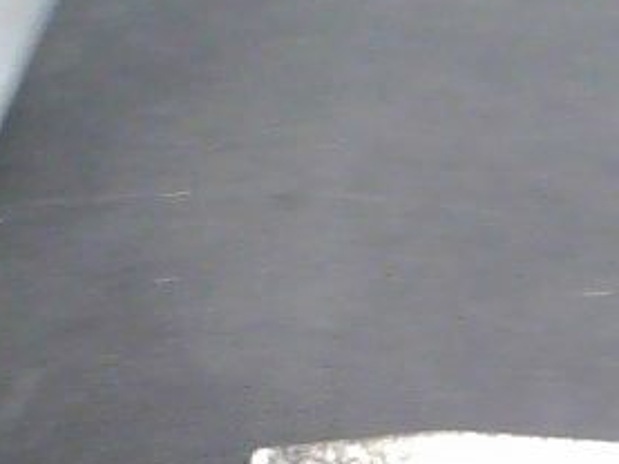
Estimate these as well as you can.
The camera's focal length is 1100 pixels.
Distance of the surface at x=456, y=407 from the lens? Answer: 38.3 cm
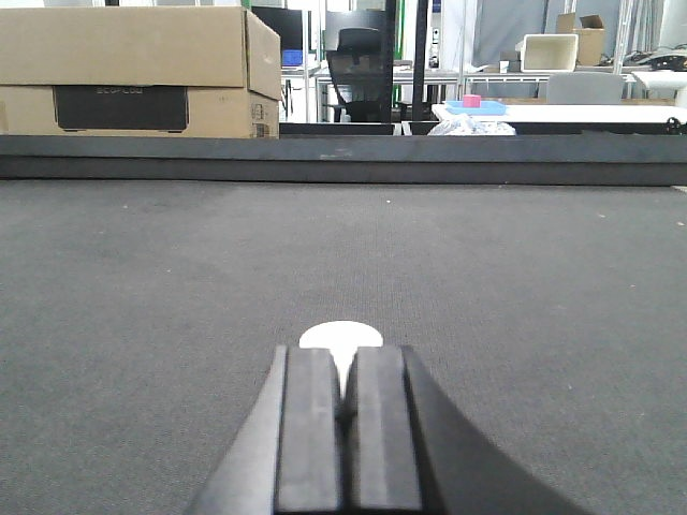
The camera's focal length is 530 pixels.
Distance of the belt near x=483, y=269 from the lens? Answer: 57.0 cm
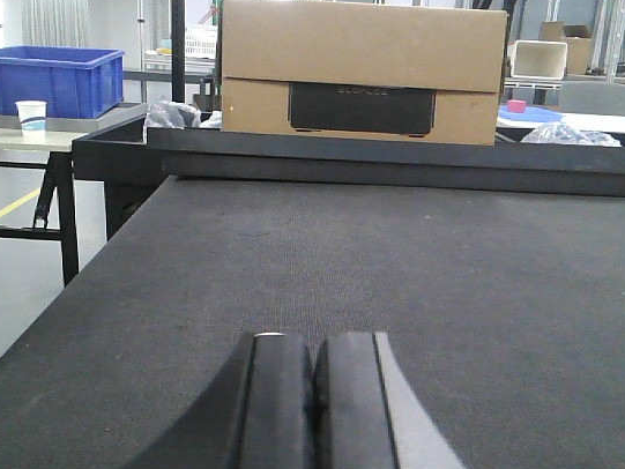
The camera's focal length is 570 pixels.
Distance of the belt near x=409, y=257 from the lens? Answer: 64.8 cm
